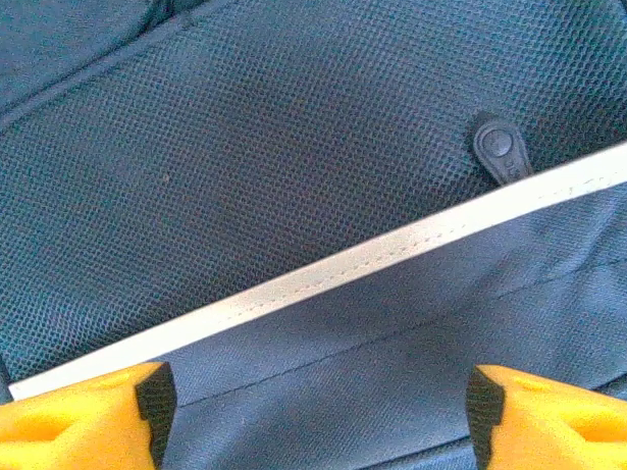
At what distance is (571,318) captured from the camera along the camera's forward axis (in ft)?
0.45

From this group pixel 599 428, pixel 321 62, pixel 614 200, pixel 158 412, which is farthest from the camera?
pixel 321 62

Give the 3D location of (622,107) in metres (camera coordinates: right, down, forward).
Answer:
(0.103, -0.043, 0.133)

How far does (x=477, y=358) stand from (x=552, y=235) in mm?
48

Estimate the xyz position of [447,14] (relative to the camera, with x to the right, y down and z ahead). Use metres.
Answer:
(0.048, -0.079, 0.144)

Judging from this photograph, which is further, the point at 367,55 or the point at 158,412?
the point at 367,55

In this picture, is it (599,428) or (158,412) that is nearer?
(599,428)

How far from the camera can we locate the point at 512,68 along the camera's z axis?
0.459 feet

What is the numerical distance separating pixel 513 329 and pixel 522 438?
0.07m

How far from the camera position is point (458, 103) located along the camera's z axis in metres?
0.14

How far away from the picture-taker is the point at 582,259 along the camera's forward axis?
13.3 centimetres

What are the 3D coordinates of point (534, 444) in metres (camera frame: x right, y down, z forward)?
(0.040, 0.038, 0.072)

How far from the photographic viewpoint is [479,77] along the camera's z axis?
0.14 meters

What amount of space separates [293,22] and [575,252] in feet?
0.42

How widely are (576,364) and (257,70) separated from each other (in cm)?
15.4

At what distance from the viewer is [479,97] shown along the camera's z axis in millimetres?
141

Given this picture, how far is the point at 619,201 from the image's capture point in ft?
0.42

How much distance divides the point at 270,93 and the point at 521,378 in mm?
123

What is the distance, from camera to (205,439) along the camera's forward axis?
0.510ft

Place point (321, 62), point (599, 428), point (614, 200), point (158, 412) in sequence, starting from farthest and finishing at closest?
point (321, 62)
point (614, 200)
point (158, 412)
point (599, 428)

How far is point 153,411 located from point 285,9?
0.460ft

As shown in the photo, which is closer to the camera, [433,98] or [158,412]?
[158,412]

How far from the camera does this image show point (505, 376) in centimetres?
8.5
